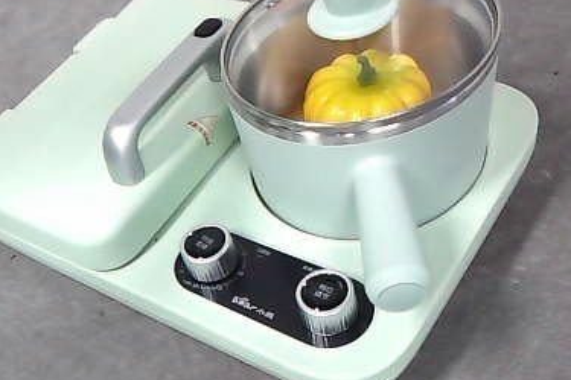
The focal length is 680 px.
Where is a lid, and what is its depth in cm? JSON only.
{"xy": [422, 6], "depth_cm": 40.7}
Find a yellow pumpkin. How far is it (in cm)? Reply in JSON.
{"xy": [364, 85], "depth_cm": 42.6}
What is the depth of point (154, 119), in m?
0.451
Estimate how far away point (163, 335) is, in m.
0.481
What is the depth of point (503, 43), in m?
0.577
